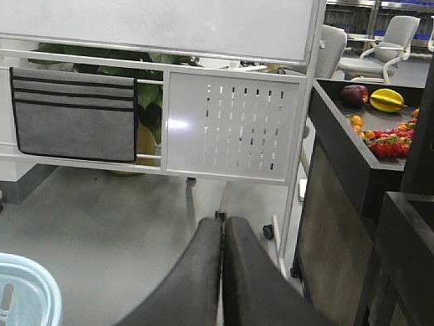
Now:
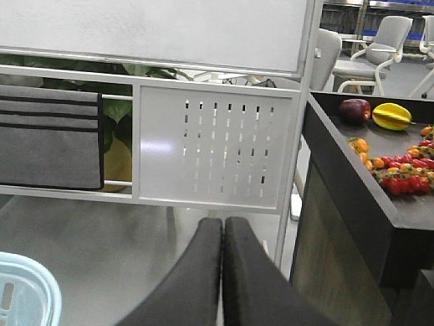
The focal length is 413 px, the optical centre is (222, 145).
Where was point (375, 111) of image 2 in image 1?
[372, 96]
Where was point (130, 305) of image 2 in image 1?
[156, 266]
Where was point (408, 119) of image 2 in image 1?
[401, 102]
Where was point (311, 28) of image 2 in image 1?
[316, 23]
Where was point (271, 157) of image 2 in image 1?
[281, 135]
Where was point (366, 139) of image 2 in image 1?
[362, 117]
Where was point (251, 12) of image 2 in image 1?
[265, 9]
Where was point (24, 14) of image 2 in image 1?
[75, 10]
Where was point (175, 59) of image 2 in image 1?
[200, 49]
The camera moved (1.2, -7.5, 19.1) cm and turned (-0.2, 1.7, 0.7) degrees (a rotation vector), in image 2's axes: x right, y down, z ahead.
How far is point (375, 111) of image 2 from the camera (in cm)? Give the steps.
In image 1: (372, 96)
Lens distortion: small
With the camera's turn undone = (372, 96) rotated by (0.2, -1.7, -0.7) degrees = (358, 93)
Disparity in y = 93 − 111 = -18 px
Pixels from centre = 93 − 145 = -52 px
Depth = (focal length × move down − pixels from centre × move ahead) ÷ disparity = (413 × (-7.5) − (-52) × 19.1) ÷ (-18) = (-3097.5 − (-993.2)) ÷ (-18) = -2104.3 ÷ (-18) = 116.9 cm
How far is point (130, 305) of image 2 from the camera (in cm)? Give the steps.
In image 1: (156, 266)
Lens distortion: small
With the camera's turn undone = (156, 266) rotated by (0.2, -1.7, -0.7) degrees = (145, 266)
Disparity in y = 266 − 305 = -39 px
Pixels from centre = 266 − 145 = 121 px
Depth = (focal length × move down − pixels from centre × move ahead) ÷ disparity = (413 × (-7.5) − 121 × 19.1) ÷ (-39) = (-3097.5 − 2311.1) ÷ (-39) = -5408.6 ÷ (-39) = 138.7 cm
